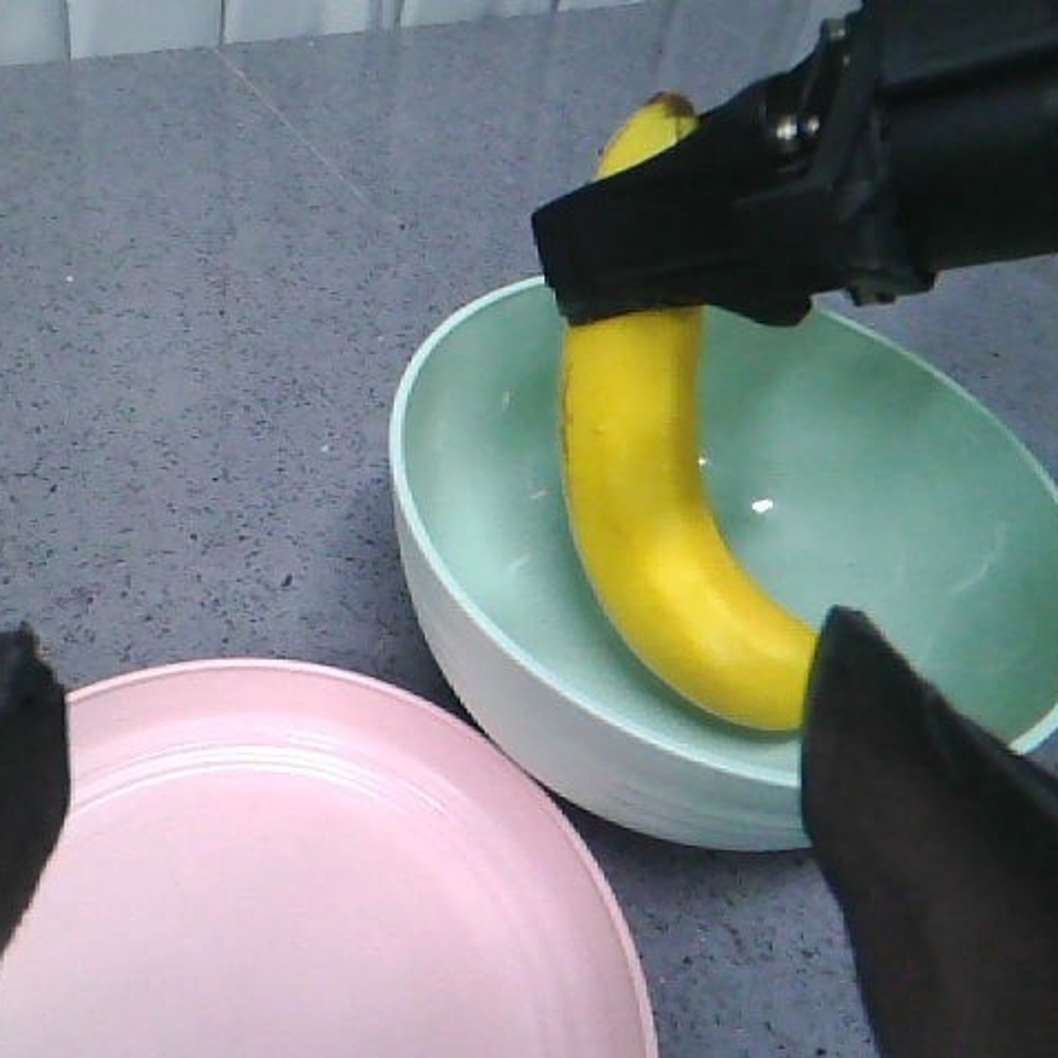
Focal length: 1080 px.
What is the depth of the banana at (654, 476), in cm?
31.0
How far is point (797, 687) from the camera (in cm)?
30.2
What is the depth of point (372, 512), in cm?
39.8
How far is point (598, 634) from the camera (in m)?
0.363
